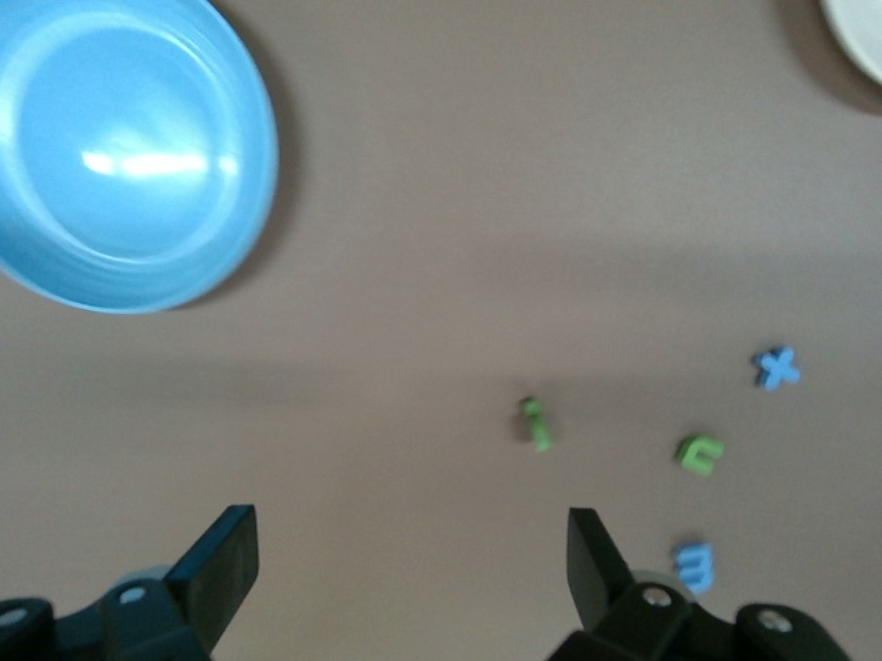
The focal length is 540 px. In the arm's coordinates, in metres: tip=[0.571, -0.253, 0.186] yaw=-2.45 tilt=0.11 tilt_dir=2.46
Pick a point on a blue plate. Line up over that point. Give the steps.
Blue plate: pixel (139, 143)
Going straight down, the gripper lands at: (423, 373)
Offset right in the picture ≈ -0.165 m
Offset up in the picture ≈ 0.150 m
Picture right, in the arm's axes = (cos(yaw), sin(yaw)) = (cos(-2.45), sin(-2.45)) = (-0.770, -0.638)
Picture up, in the arm's axes = (-sin(yaw), cos(yaw)) = (0.638, -0.770)
Move = offset right * picture right + offset up * picture up = -0.165 * (-0.770, -0.638) + 0.150 * (0.638, -0.770) = (0.223, -0.010) m
Target = tip + move = (0.571, -0.253) + (0.223, -0.010) = (0.794, -0.263) m
Distance to move = sqrt(0.223^2 + (-0.010)^2) = 0.223 m
Lined up already (within 0.02 m)? 0.223 >= 0.02, so no
